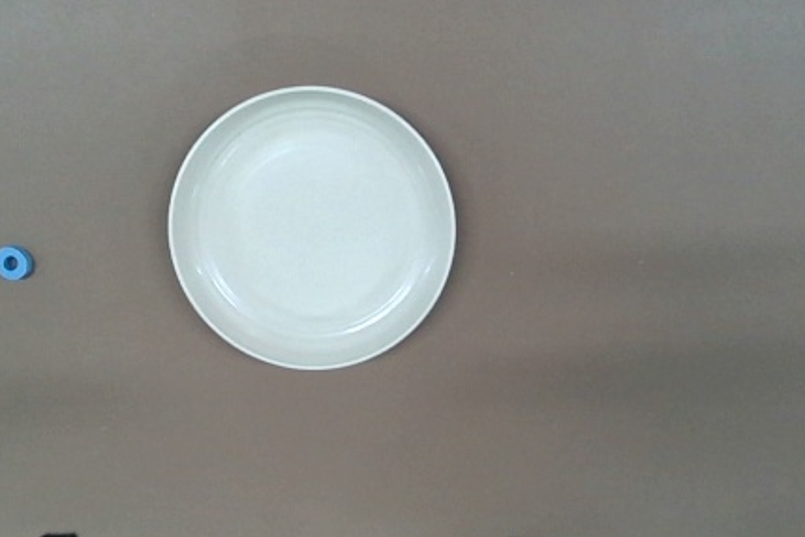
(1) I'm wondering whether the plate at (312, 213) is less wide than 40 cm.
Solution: yes
